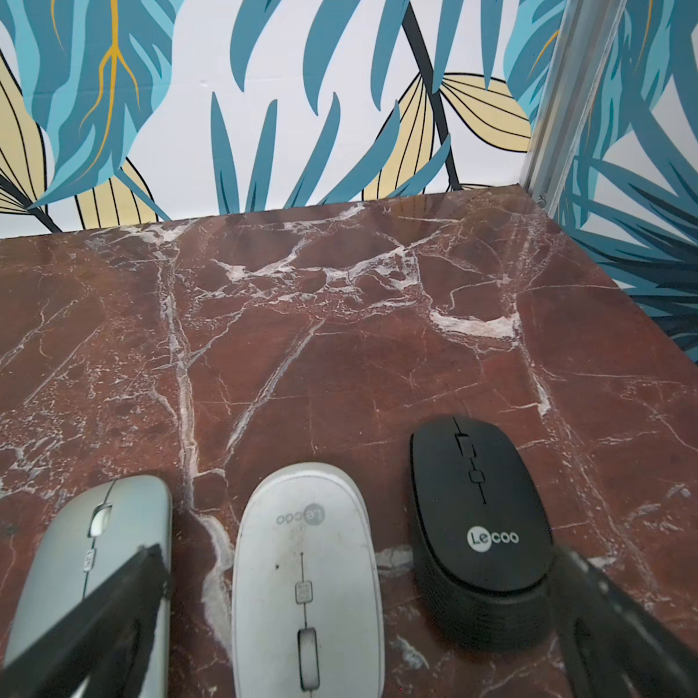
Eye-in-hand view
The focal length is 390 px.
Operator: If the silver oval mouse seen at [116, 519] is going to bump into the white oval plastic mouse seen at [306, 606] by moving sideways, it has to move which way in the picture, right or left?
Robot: right
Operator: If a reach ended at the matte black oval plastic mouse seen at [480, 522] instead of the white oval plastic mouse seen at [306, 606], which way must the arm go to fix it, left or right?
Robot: left
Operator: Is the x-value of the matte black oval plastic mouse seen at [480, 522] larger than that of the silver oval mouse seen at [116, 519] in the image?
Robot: yes
